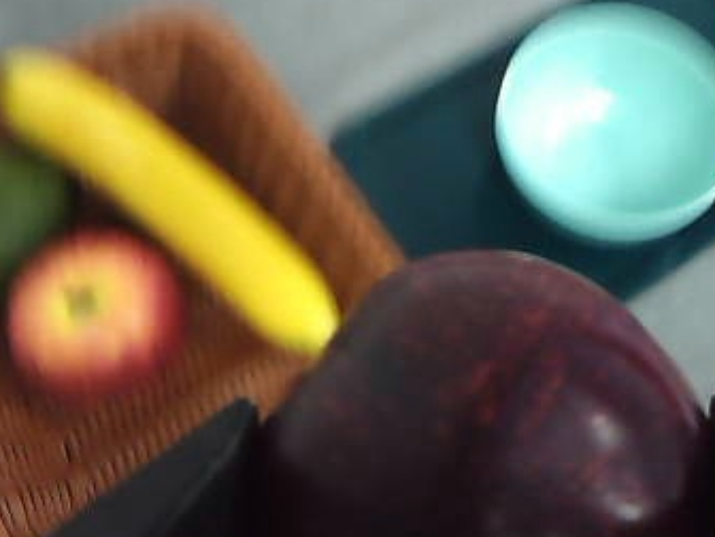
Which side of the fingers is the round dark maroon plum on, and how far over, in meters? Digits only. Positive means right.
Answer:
-0.001
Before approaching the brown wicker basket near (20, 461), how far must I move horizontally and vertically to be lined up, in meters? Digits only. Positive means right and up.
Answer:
[-0.196, -0.177]
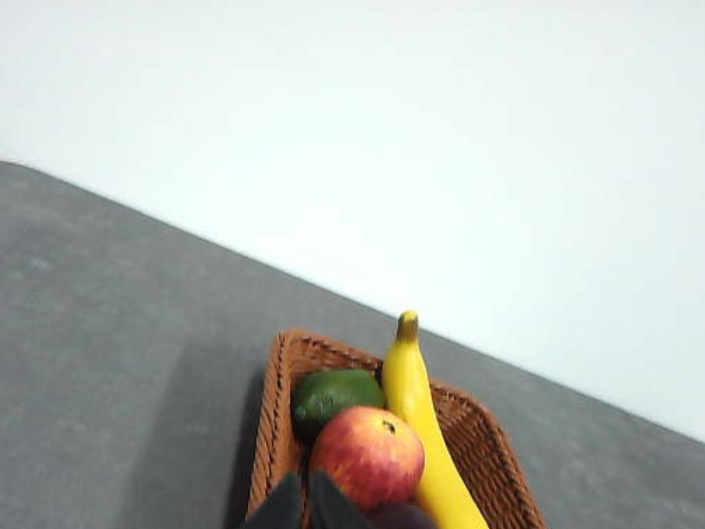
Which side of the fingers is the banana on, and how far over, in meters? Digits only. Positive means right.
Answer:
0.088
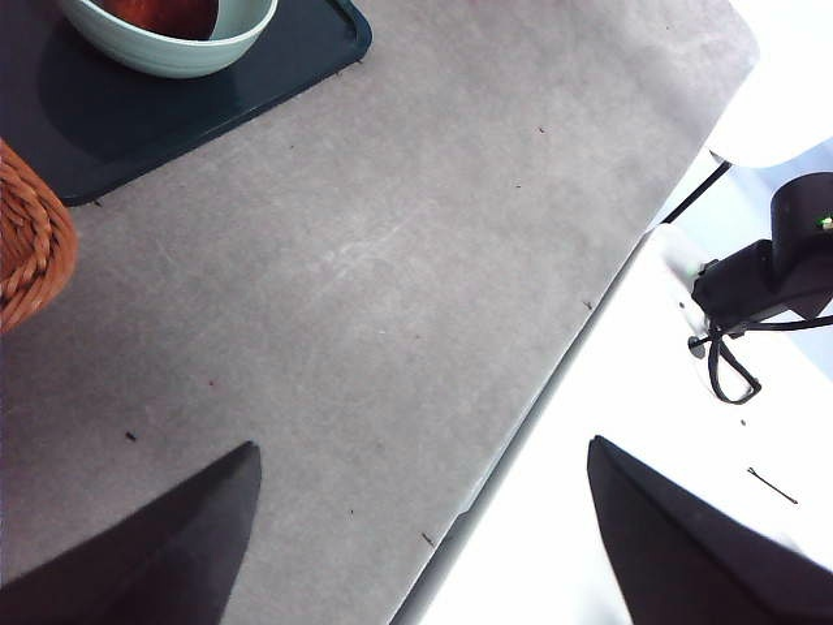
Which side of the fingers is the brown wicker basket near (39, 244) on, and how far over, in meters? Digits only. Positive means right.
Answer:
-0.148
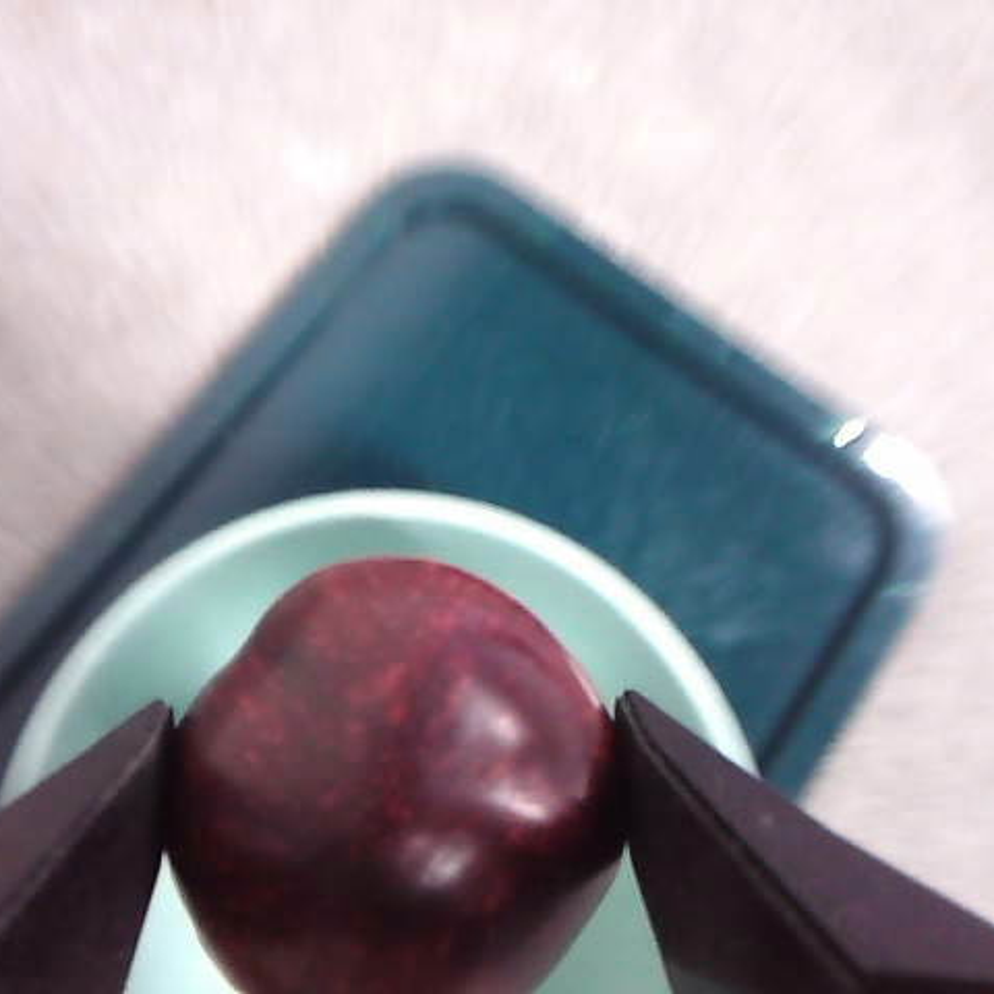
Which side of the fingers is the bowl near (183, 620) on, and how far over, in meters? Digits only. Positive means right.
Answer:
-0.039
